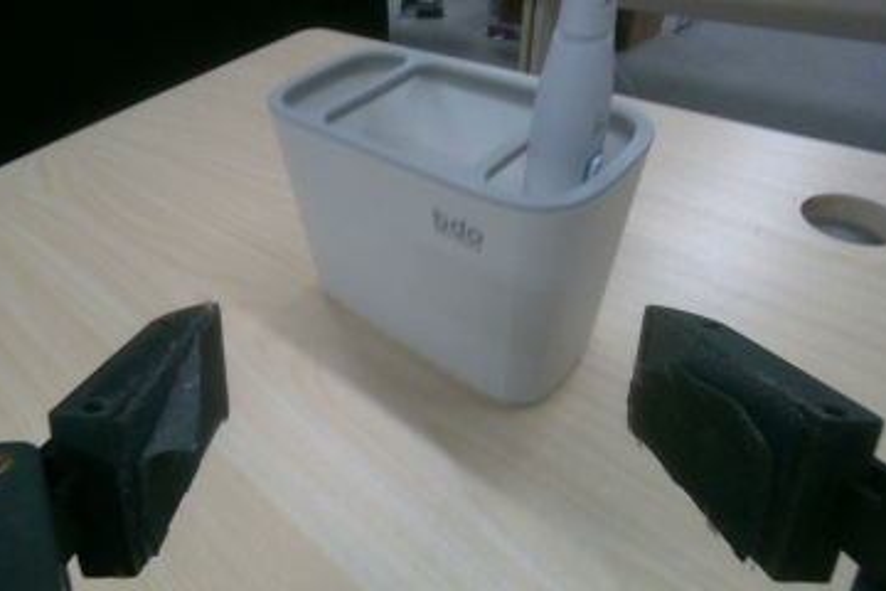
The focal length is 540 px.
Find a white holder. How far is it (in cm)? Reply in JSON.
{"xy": [468, 267], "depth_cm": 18.6}
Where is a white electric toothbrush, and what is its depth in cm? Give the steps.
Pixel: (577, 82)
Opposite edges: (538, 96), (608, 107)
Span in pixels = √((608 - 538)² + (107 - 96)²) = 71 px
Actual span ≈ 2.1 cm
Distance from the camera = focal length × actual span / span in pixels = 540 × 2.1 / 71 = 16.0 cm
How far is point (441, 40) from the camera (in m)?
2.14
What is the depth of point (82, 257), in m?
0.35
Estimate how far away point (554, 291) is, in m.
0.18
